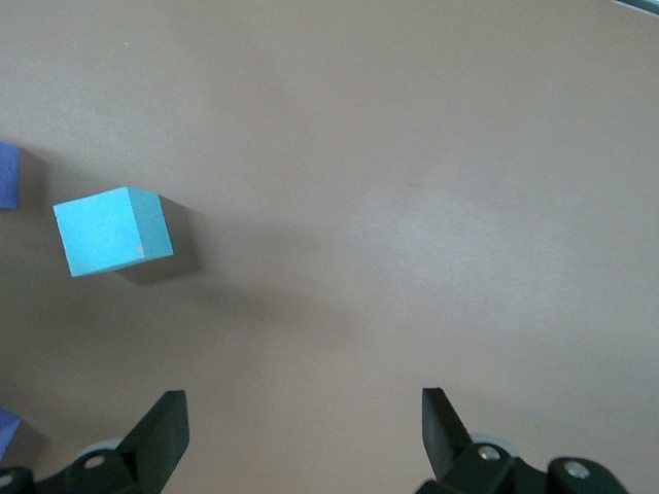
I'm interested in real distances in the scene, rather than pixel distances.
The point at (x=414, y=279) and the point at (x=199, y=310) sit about 0.204 m from each other.
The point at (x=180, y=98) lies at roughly 0.366 m from the camera.
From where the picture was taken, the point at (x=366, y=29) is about 0.366 m away.
